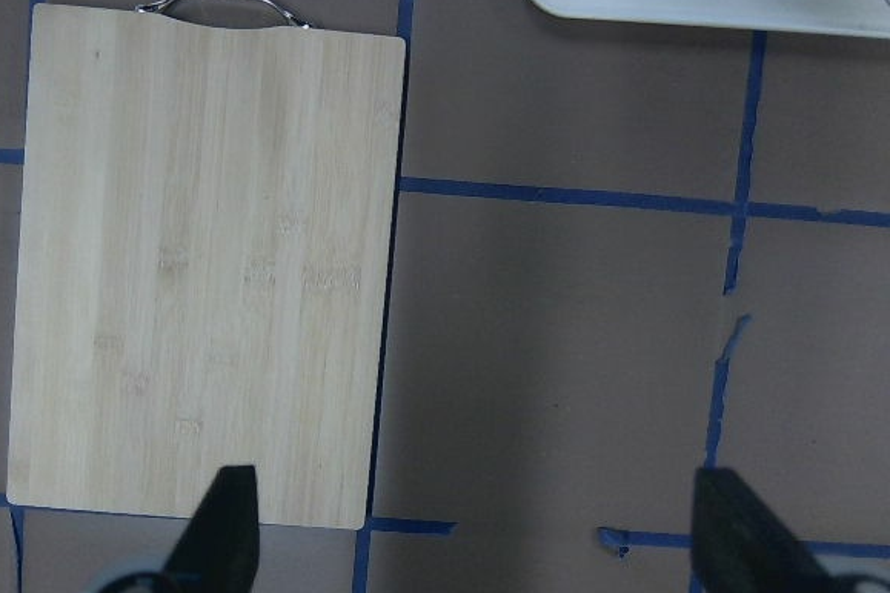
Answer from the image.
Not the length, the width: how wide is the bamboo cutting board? Maybe 24.2 centimeters.
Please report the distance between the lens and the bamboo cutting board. Roughly 47.2 centimeters from the viewpoint.
